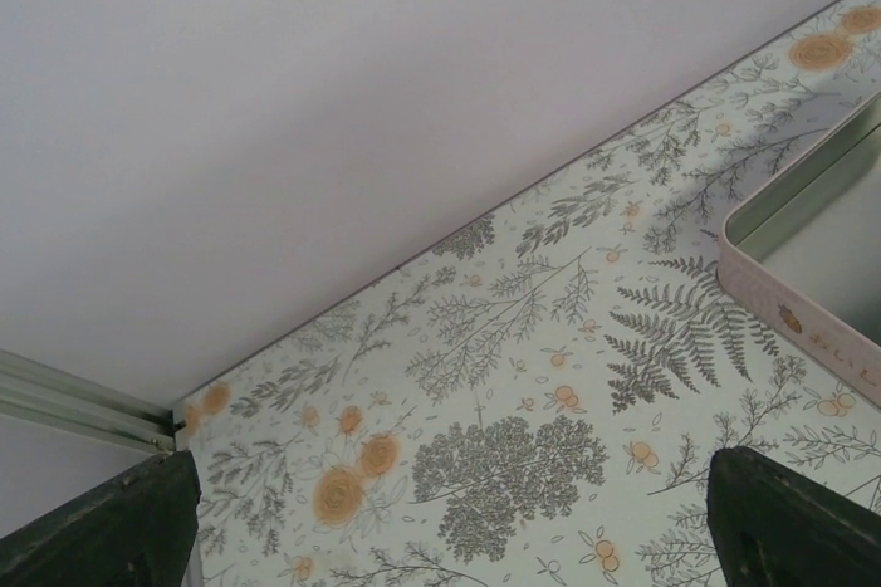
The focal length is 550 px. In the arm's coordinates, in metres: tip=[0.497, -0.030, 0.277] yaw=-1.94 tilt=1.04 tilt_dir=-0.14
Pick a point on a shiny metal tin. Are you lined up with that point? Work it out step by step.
Shiny metal tin: pixel (846, 240)
Spot straight below the gripper: (619, 578)
Gap right in the image ≈ 0.173 m
Gap up in the image ≈ 0.187 m
Image right, in the arm's axes = (cos(yaw), sin(yaw)) = (cos(-1.94), sin(-1.94)) = (-0.361, -0.933)
Image up, in the arm's axes = (-sin(yaw), cos(yaw)) = (0.933, -0.361)
Move = gap right × image right + gap up × image up = 0.173 × (-0.361, -0.933) + 0.187 × (0.933, -0.361) = (0.112, -0.229) m
New position = tip + move = (0.497, -0.030) + (0.112, -0.229) = (0.609, -0.259) m
Length of the move = √(0.112² + (-0.229)²) = 0.255 m
Lined up (within 0.02 m)? 0.255 ≥ 0.02, so no
